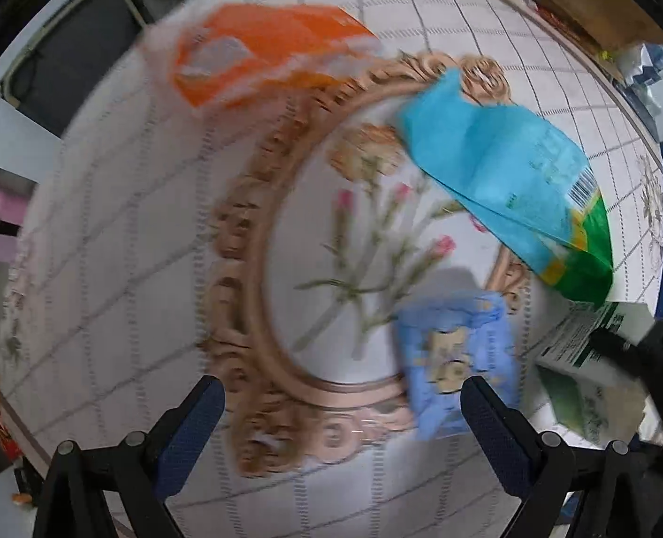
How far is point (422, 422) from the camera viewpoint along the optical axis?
18.5 cm

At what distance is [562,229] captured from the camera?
0.643 feet

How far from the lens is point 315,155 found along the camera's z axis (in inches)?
8.17

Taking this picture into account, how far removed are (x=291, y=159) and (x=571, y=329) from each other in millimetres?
273

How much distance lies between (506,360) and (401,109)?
0.737ft

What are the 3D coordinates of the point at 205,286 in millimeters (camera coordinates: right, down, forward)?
(-90, 11, 194)

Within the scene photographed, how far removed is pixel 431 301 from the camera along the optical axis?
0.20 meters

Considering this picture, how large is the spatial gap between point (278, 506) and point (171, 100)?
37.0 cm

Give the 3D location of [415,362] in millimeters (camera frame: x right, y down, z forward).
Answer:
(58, 65, 189)

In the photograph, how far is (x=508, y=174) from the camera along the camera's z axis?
203mm

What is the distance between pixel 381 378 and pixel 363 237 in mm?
101

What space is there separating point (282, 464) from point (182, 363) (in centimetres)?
10.8

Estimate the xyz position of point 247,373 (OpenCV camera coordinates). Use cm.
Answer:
(-5.9, 7.2, 19.0)

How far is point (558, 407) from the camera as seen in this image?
7.13 inches

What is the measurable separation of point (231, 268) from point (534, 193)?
253mm

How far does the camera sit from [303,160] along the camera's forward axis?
0.21 meters

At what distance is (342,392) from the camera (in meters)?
0.19

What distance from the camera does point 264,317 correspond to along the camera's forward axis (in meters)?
0.19
